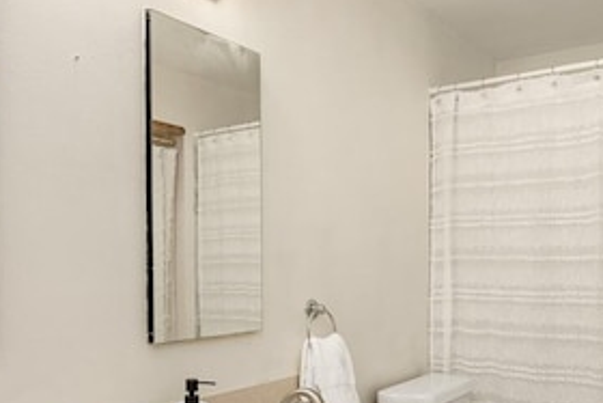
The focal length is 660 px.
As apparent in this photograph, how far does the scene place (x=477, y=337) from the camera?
271cm

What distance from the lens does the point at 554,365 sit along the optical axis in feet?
8.29

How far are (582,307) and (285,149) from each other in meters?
1.34

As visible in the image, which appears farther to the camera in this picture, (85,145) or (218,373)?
(218,373)

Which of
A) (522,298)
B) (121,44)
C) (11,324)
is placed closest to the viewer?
(11,324)

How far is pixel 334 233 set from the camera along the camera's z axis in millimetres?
2249

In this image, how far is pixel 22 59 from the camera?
133 cm

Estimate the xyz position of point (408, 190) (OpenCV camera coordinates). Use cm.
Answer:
(44, -4, 274)

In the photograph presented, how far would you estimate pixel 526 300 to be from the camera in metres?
2.61

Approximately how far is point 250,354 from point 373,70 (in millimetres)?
1234

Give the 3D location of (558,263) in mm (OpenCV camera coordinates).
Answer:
(1000, 251, 2563)

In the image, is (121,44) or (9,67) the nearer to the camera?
(9,67)

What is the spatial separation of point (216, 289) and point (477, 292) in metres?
1.40

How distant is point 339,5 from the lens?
7.72 feet

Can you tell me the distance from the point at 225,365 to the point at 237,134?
2.09 feet

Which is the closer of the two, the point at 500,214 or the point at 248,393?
the point at 248,393

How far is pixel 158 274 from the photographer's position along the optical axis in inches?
60.7

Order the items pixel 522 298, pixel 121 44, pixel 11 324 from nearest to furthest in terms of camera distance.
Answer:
pixel 11 324 → pixel 121 44 → pixel 522 298

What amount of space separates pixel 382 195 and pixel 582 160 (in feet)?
2.53

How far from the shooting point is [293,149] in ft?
6.82

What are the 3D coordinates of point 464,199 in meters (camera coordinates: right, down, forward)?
(0.69, 0.00, 2.81)

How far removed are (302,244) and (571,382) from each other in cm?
125

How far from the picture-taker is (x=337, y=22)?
2337 mm
